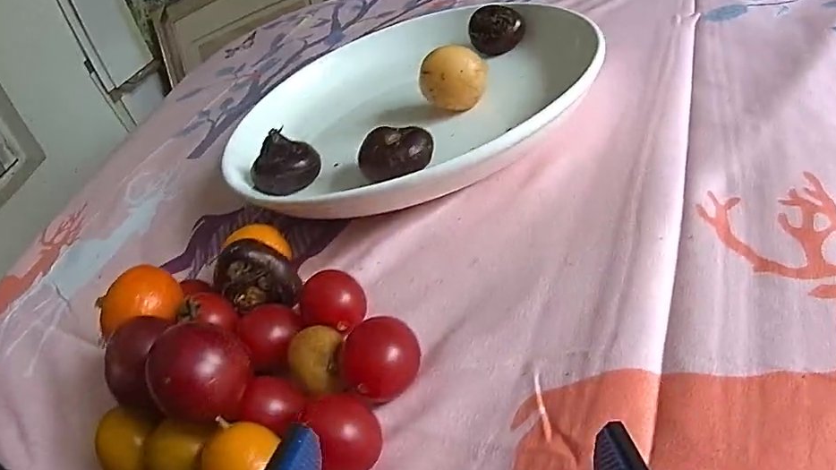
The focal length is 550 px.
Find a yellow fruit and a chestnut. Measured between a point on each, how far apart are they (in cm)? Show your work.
Yellow fruit: pixel (239, 452), depth: about 16.4 cm
Chestnut: pixel (388, 153), depth: about 28.5 cm
Gap in the image plane: about 13.0 cm
Depth gap = 28.5 - 16.4 = 12.1 cm
Total distance = sqrt(gap in the image plane^2 + depth gap^2) = sqrt(13.0^2 + 12.1^2) = 17.8 cm
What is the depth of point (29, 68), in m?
1.052
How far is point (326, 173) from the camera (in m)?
0.330
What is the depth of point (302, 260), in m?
0.290
